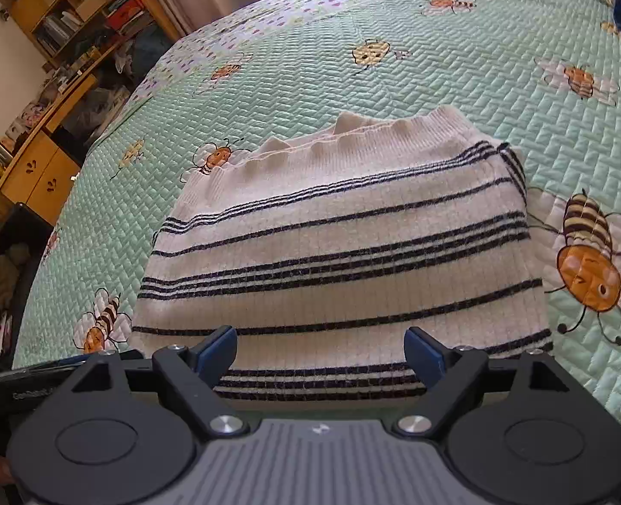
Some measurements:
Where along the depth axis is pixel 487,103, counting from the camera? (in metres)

Approximately 0.339 m.

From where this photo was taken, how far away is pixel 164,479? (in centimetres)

Approximately 4.0 cm.

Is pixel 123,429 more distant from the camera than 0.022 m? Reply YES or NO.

YES.

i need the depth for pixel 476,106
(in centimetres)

Approximately 34.2 cm.

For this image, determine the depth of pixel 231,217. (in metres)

Approximately 0.333 m.

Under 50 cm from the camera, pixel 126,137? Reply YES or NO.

NO.

